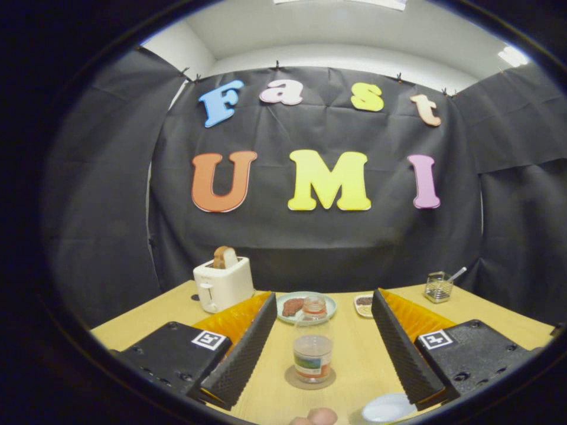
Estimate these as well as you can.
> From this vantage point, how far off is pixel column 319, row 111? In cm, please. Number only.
82.3
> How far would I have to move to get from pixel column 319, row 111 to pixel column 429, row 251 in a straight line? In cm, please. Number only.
94.5
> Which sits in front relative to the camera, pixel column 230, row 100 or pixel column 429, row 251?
pixel column 429, row 251
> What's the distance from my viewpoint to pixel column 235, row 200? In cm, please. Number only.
79.3
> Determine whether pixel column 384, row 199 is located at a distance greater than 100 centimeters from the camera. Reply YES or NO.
NO
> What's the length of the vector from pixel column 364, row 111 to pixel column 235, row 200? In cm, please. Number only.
80.1
